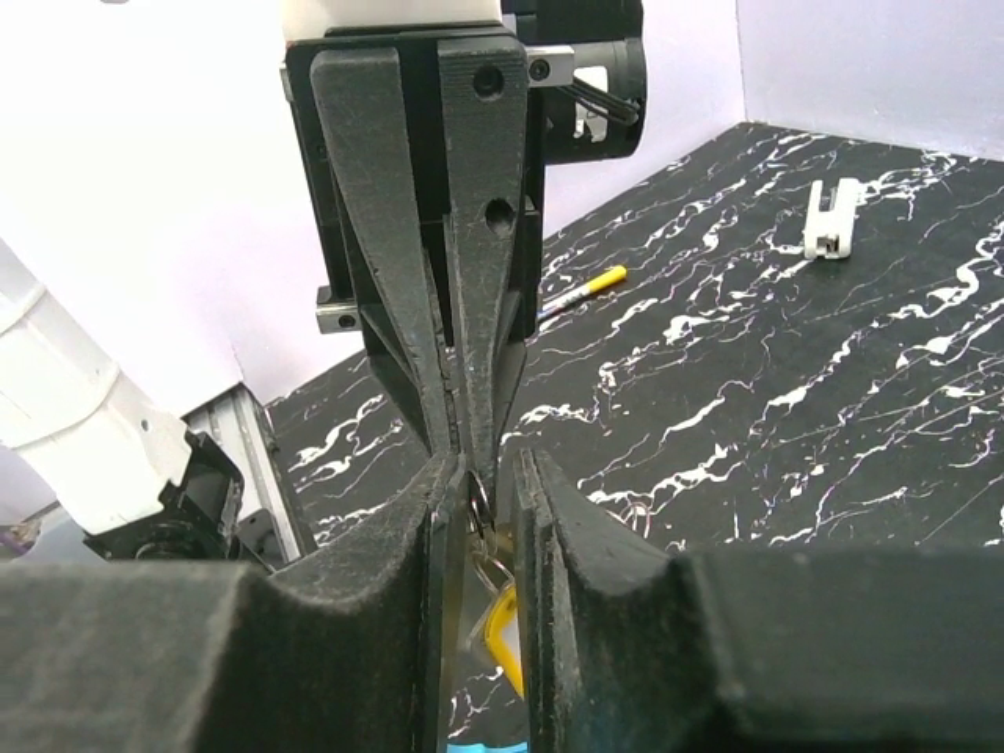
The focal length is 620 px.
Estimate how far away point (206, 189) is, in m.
0.594
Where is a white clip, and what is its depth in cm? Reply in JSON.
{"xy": [827, 236], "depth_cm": 52.7}
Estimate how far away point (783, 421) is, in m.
0.427
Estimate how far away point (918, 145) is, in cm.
63.3
